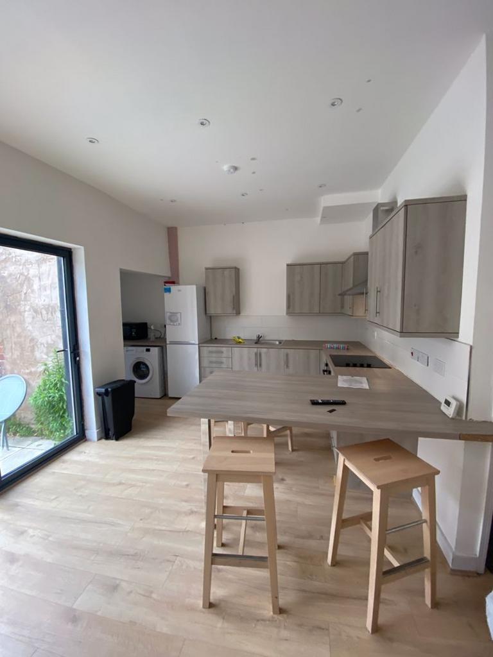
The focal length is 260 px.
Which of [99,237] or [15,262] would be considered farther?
[99,237]

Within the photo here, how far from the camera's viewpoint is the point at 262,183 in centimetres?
289

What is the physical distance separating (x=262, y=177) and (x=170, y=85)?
1376mm

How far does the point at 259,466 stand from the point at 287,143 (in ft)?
7.90

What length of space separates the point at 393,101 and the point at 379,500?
2375 millimetres

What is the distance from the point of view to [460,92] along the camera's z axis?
58.4 inches

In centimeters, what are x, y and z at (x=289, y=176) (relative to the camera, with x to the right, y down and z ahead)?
(45, -162, 273)

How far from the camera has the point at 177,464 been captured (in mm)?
2555

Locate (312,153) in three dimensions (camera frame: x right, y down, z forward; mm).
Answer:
(588, -1563, 2299)

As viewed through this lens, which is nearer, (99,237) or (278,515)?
(278,515)

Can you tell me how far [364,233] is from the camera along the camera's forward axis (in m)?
3.97

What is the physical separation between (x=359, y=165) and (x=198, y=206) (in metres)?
2.06

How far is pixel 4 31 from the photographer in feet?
3.98

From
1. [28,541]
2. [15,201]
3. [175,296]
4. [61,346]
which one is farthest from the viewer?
[175,296]

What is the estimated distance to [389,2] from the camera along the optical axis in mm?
1115

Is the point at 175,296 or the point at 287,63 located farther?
the point at 175,296

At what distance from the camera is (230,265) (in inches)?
179

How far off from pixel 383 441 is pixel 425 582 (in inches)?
27.3

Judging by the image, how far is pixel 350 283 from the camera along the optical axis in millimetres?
3381

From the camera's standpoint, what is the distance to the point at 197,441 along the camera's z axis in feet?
9.82

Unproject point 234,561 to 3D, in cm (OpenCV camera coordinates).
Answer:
(-6, 118, 131)

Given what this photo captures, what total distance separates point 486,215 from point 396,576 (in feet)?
6.08

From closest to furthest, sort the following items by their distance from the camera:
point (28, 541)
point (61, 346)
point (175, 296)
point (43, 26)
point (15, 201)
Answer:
point (43, 26) < point (28, 541) < point (15, 201) < point (61, 346) < point (175, 296)
